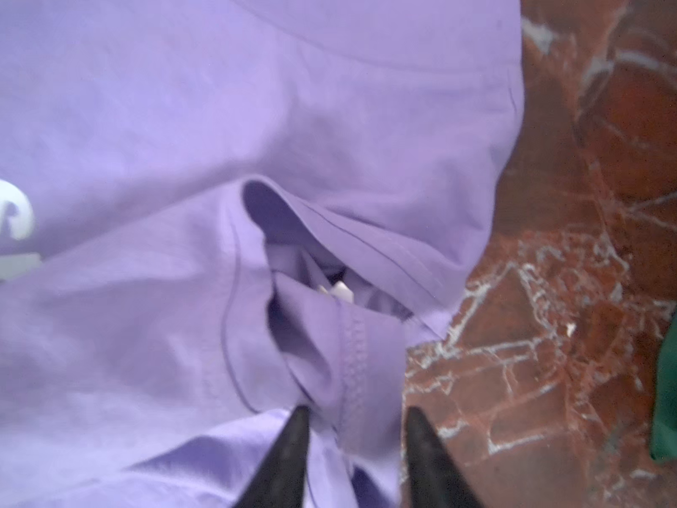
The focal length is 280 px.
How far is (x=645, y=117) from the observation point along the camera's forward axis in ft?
0.430

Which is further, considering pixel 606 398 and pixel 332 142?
pixel 606 398

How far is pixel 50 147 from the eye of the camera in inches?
5.11

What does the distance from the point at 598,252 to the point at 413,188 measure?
106 millimetres

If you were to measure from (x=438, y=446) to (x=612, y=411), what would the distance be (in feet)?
0.512

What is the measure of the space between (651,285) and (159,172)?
24.9cm

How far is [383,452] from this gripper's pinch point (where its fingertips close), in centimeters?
1.4

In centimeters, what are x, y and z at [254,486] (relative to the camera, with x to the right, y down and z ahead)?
(-1.8, 4.8, 6.4)

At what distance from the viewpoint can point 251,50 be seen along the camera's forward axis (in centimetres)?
12.5

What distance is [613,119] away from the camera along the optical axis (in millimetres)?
131

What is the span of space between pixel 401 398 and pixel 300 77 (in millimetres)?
126

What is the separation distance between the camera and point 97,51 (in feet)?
0.412

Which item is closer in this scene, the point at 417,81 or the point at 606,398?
the point at 417,81

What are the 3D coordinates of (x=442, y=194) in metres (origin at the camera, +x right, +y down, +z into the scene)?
(0.047, -0.025, 0.125)

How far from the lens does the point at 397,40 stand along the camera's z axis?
0.125 metres

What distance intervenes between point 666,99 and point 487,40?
0.094 metres

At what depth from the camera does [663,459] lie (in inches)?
6.07

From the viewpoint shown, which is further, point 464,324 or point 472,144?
point 464,324

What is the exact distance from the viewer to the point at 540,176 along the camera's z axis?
135 mm

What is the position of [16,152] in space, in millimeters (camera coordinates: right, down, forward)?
(-137, -41, 130)

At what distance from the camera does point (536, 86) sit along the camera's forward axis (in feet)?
0.427

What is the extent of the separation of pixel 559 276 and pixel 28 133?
0.830ft

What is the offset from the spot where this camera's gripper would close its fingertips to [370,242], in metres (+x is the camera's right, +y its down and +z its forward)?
(0.009, -0.055, 0.027)

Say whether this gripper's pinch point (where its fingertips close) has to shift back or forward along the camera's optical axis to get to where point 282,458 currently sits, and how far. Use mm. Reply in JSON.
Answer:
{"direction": "back", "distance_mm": 23}

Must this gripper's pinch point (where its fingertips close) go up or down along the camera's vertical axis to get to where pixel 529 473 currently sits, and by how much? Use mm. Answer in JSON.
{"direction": "down", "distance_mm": 67}
